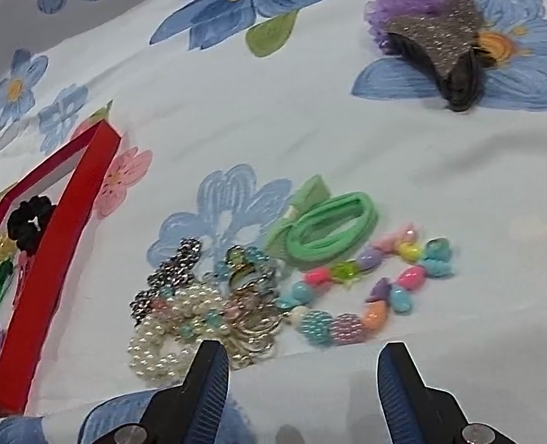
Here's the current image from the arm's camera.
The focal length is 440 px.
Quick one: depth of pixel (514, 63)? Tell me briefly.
Pixel (514, 63) lies at roughly 0.221 meters from the camera.
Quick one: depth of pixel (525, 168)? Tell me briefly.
Pixel (525, 168) lies at roughly 0.179 meters from the camera.
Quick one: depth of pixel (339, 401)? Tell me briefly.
Pixel (339, 401) lies at roughly 0.147 meters from the camera.
